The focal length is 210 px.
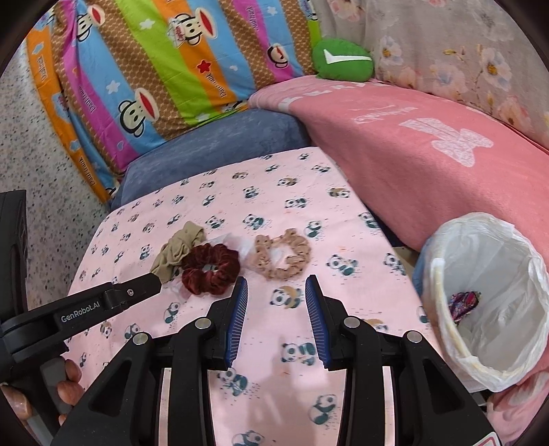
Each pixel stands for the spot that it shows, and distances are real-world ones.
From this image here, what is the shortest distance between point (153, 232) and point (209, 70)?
81.7 cm

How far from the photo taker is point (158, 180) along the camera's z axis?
0.597 meters

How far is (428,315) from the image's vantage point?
182mm

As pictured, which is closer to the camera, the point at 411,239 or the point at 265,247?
the point at 265,247

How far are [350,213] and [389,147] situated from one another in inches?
8.79

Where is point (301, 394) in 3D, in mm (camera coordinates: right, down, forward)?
(24, 154, 157)

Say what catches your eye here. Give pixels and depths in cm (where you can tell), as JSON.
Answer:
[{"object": "white bag", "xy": [515, 274]}, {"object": "green plush", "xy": [343, 60], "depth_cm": 84.6}, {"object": "red scrunchie", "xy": [209, 269], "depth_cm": 27.1}, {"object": "tan scrunchie", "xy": [281, 257], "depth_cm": 27.1}, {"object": "colourful wrapper", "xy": [463, 304]}, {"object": "striped monkey-print pillow", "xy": [154, 69], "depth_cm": 58.9}]

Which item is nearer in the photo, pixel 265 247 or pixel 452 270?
pixel 265 247

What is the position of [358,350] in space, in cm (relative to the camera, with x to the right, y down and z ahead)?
(2.9, 4.2, 6.3)

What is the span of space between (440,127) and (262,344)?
625 mm

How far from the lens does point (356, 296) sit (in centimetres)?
21.6

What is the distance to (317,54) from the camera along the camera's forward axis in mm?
885

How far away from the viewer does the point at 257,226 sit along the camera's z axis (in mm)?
327

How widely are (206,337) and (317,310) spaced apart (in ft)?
0.163

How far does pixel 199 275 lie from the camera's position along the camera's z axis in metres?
0.249

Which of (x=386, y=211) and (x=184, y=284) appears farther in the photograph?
(x=386, y=211)

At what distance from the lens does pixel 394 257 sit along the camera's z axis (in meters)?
0.237

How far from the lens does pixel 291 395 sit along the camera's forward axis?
158 mm
